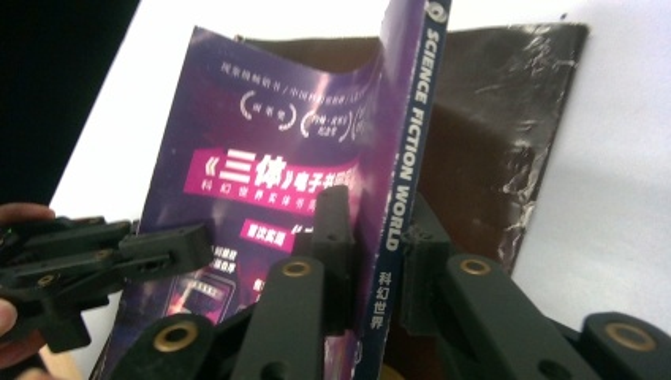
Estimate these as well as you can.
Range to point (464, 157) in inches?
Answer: About 5.2 inches from the camera.
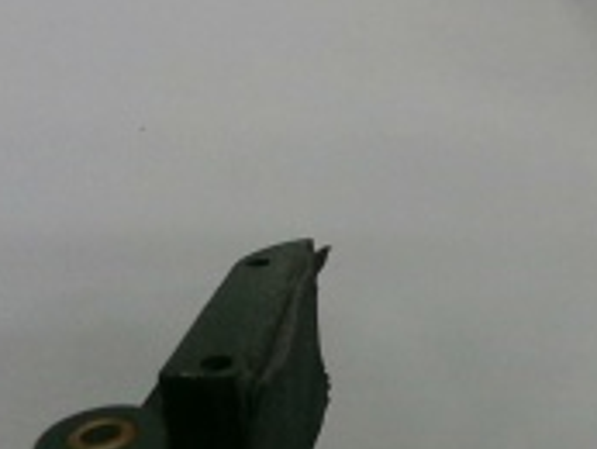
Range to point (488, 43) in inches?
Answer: About 9.3 inches from the camera.
